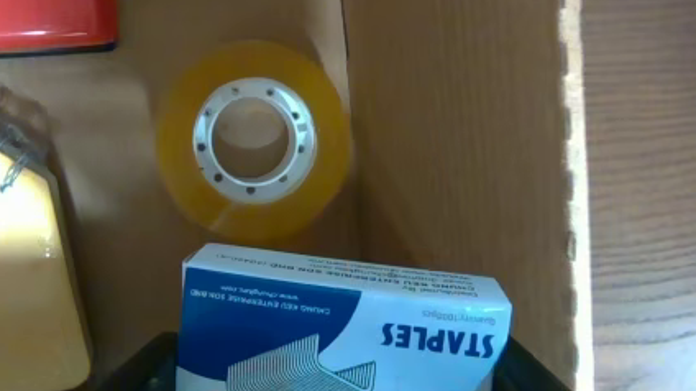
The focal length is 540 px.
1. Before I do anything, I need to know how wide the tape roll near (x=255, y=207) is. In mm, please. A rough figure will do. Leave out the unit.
54
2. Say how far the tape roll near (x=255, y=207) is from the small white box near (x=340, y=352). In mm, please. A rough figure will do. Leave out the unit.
76
